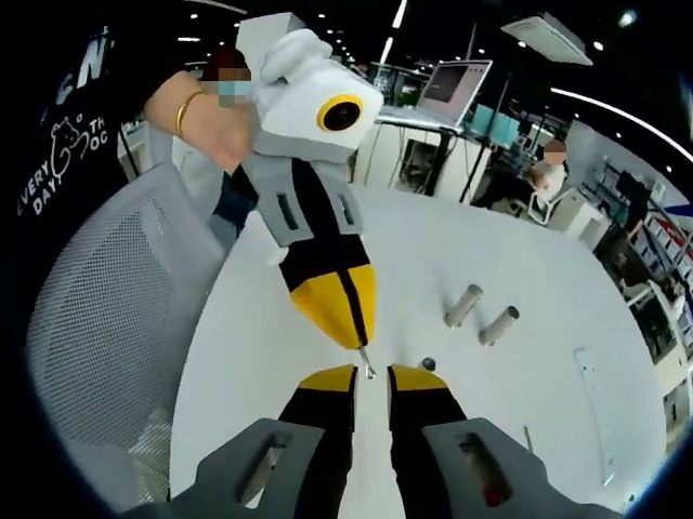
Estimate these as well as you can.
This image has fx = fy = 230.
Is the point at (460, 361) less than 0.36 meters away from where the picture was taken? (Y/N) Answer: Y.
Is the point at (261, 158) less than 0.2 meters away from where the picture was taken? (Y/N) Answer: Y.
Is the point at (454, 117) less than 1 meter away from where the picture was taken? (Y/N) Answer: Y.
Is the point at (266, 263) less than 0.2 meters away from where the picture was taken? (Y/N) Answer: N.
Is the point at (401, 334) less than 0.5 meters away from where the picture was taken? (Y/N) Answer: Y.
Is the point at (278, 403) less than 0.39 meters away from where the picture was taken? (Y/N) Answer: Y.
